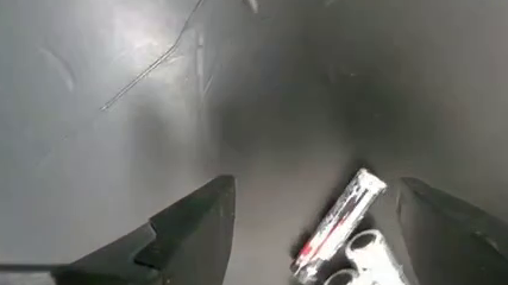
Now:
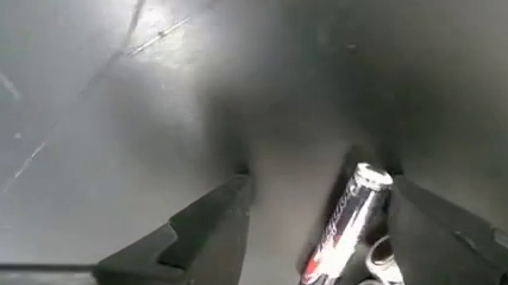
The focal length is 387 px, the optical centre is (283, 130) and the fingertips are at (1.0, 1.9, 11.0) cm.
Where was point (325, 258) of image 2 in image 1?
[319, 244]
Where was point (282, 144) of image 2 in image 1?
[280, 151]
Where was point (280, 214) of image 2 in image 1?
[276, 207]
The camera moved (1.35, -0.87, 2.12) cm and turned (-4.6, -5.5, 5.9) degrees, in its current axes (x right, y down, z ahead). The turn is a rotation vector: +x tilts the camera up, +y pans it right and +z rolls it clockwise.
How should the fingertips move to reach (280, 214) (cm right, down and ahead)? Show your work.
Match in image 1: (276, 207)
Lens distortion: small
With the camera's turn undone = (276, 207) rotated by (4.6, 5.5, -5.9) degrees = (319, 174)
Disparity in y = 174 − 214 = -40 px
Pixels from centre = 174 − 130 = 44 px
Depth = (focal length × move down − pixels from centre × move ahead) ÷ disparity = (387 × (-0.87) − 44 × 2.12) ÷ (-40) = (-336.69 − 93.28) ÷ (-40) = -429.97 ÷ (-40) = 10.7 cm
Right of the camera = (x − centre x) × depth ÷ focal length = (280 − 283) × 10.7 ÷ 387 = -0.1 cm
Down from the camera = (y − centre y) × depth ÷ focal length = (214 − 130) × 10.7 ÷ 387 = 2.3 cm
From the fingertips = (right, down, depth) − fingertips = (-0.1, 2.3, 10.7) − (1.0, 1.9, 11.0) = (-1.1, 0.4, -0.3) cm
Between the fingers? yes
